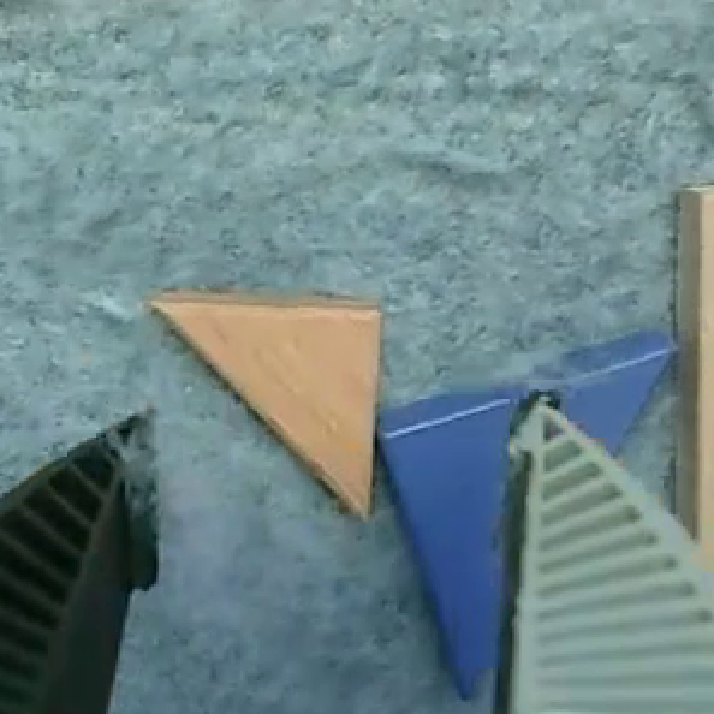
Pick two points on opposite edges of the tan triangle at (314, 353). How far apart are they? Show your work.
Real span ~ 2.4 cm
Endpoints: (254, 412), (368, 302)
Span in the image = sqrt((368 - 254)**2 + (412 - 302)**2) = 158 px
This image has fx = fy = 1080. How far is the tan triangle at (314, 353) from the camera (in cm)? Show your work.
Distance = focal length * real span / span in the image = 1080 * 2.4 / 158 = 16.4 cm
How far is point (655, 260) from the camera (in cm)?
16.6
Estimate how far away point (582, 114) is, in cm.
16.2
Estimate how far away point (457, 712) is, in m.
0.178
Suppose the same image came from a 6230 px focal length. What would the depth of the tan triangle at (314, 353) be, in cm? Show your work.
Distance = focal length * real span / span in the image = 6230 * 2.4 / 158 = 94.6 cm
